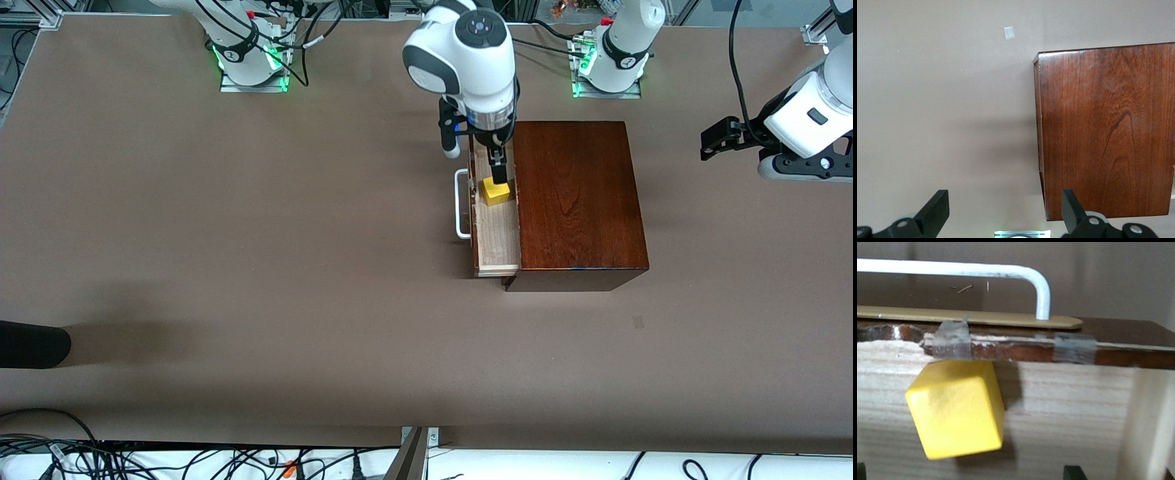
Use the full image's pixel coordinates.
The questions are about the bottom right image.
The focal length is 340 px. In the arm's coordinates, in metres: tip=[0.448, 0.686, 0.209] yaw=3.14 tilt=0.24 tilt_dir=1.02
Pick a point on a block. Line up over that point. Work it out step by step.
Block: pixel (955, 408)
Spot straight below the gripper: (980, 427)
Error right in the image ≈ -0.015 m
Error up in the image ≈ 0.013 m
Image right, in the arm's axes = (cos(yaw), sin(yaw)) = (cos(3.14), sin(3.14)) = (-1.000, 0.002)
Image up, in the arm's axes = (-sin(yaw), cos(yaw)) = (-0.002, -1.000)
Move = error right × image right + error up × image up = -0.015 × (-1.000, 0.002) + 0.013 × (-0.002, -1.000) = (0.015, -0.013) m
New position = tip + move = (0.448, 0.686) + (0.015, -0.013) = (0.463, 0.673) m
Length of the move = √(0.015² + (-0.013)²) = 0.01985 m
Lined up before the move (within 0.02 m)? 0.01985 < 0.02, so yes
